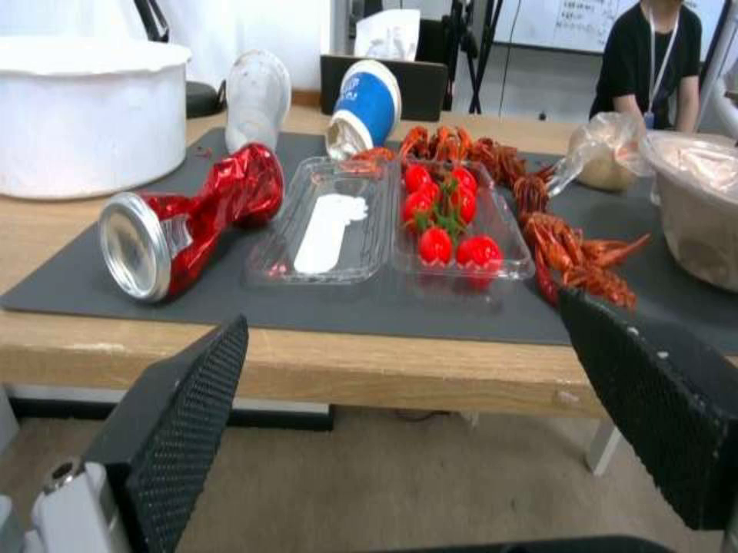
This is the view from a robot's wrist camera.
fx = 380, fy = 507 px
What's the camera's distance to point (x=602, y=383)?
About 9.5cm.
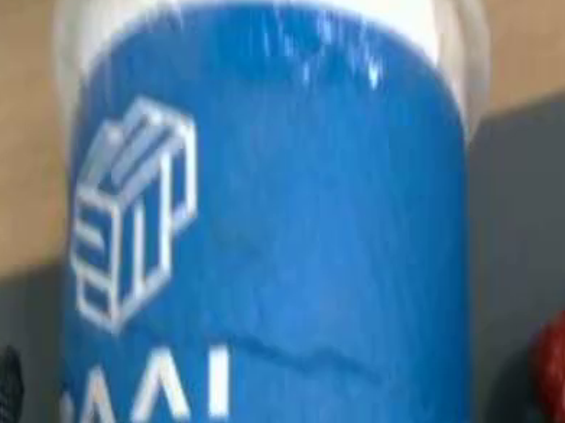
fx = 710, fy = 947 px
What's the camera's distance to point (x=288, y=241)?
About 11.0cm.
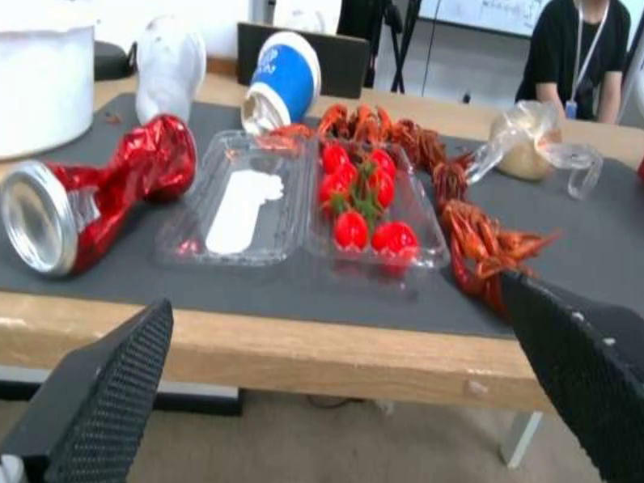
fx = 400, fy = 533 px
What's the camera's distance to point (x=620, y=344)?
About 8.0cm.
